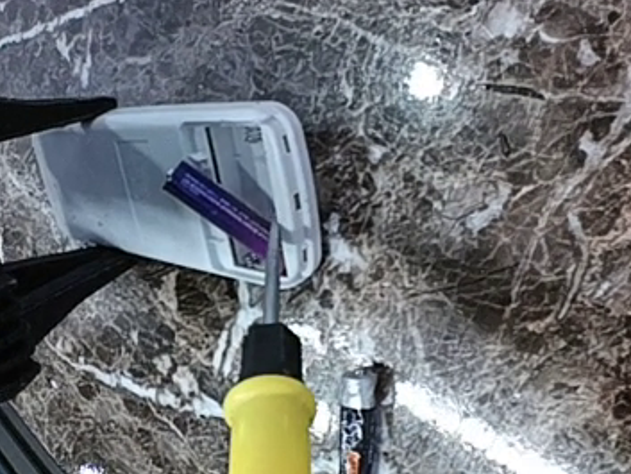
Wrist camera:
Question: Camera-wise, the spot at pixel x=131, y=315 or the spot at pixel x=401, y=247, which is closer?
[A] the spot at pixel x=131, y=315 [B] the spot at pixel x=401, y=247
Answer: [B] the spot at pixel x=401, y=247

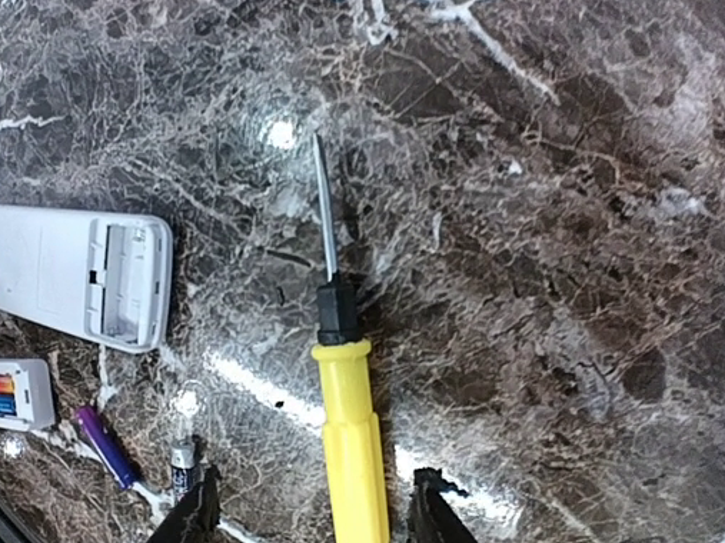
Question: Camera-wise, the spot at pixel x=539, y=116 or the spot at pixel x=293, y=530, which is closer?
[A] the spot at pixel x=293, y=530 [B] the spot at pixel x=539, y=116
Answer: [B] the spot at pixel x=539, y=116

